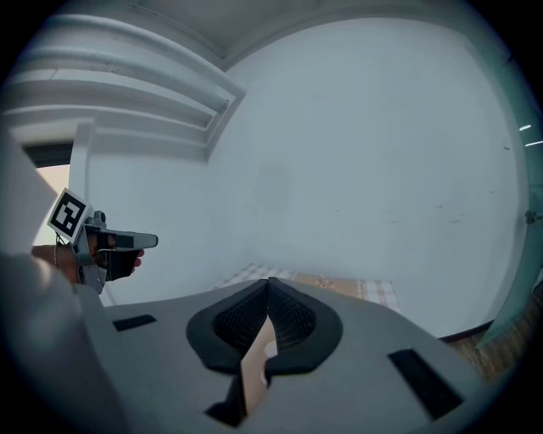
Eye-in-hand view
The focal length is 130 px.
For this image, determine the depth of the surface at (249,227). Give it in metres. 0.884 m
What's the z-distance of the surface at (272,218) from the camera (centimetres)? 77.8 cm
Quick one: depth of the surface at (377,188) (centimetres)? 48.3 cm
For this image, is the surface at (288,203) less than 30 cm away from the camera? No
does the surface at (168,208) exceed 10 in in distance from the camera Yes
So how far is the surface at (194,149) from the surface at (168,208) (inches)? 21.9 in
